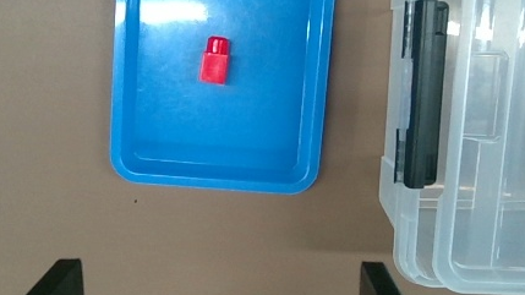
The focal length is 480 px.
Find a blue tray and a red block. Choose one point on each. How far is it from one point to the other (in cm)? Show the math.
Blue tray: at (131, 56), depth ≈ 59.8 cm
Red block: at (217, 60), depth ≈ 57.8 cm
Difference across the image ≈ 11.0 cm
Depth difference = 59.8 - 57.8 = 2.0 cm
Straight-line distance = √(difference across the image² + depth difference²) = √(11.0² + 2.0²) = 11.2 cm
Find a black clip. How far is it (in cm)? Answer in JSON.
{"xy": [421, 93], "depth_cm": 44.3}
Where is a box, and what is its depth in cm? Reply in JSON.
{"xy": [523, 271], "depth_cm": 50.5}
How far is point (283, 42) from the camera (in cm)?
60.8
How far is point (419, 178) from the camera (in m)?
0.45
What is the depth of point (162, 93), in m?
0.61
